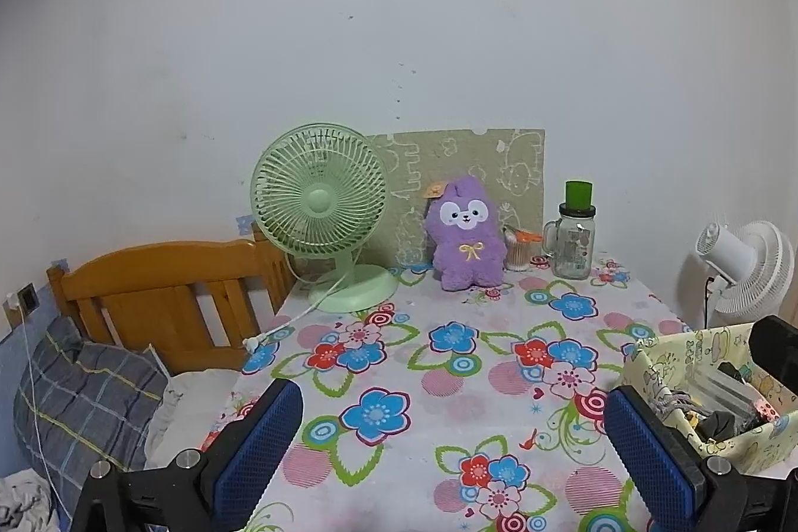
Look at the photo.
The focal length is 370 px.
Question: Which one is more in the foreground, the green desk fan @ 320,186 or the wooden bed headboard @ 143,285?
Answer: the green desk fan

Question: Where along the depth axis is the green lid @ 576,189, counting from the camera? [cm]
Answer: 63.3 cm

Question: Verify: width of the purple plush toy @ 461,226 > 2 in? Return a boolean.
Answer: true

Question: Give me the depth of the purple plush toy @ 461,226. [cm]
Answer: 66.7 cm

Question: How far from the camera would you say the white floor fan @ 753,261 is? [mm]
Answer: 669 mm

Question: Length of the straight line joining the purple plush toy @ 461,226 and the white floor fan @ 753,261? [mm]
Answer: 730 mm

